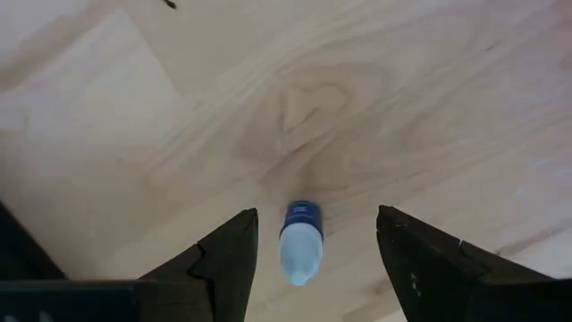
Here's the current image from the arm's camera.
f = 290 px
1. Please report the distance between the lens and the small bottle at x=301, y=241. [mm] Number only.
117
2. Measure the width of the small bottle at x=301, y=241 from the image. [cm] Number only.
1.8
